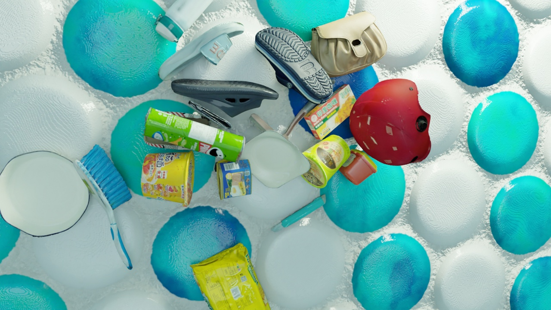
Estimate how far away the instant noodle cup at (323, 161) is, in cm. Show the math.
Edges: (340, 137), (305, 180)
Physical span across the line of sight: about 14.9 cm
Span in pixels = sqrt((340 - 305)^2 + (180 - 137)^2) = 55 px
Focal length: about 390 px
Distance = focal length * physical span / span in pixels = 390 * 14.9 / 55 = 105.7 cm
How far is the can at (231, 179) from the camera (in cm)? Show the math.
Edges: (224, 161), (224, 198)
Physical span across the line of sight: about 9.8 cm
Span in pixels = 198 - 161 = 37 px
Distance = focal length * physical span / span in pixels = 390 * 9.8 / 37 = 103.3 cm
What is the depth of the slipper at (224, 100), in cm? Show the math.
Edges: (172, 90), (278, 95)
Physical span across the line of sight: about 26.9 cm
Span in pixels = sqrt((278 - 172)^2 + (95 - 90)^2) = 106 px
Distance = focal length * physical span / span in pixels = 390 * 26.9 / 106 = 99.0 cm
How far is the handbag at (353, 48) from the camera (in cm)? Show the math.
Edges: (314, 57), (382, 33)
Physical span across the line of sight: about 19.2 cm
Span in pixels = sqrt((382 - 314)^2 + (57 - 33)^2) = 72 px
Distance = focal length * physical span / span in pixels = 390 * 19.2 / 72 = 104.0 cm
